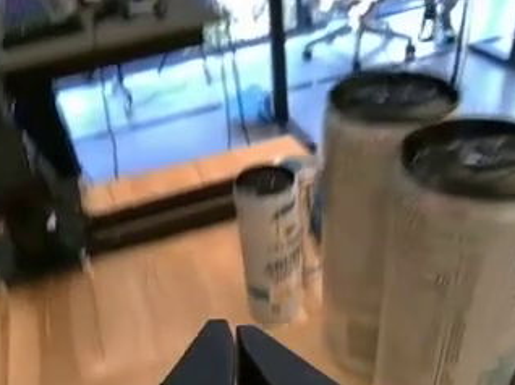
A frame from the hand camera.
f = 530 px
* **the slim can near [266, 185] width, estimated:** 5 cm.
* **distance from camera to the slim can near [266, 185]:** 46 cm.
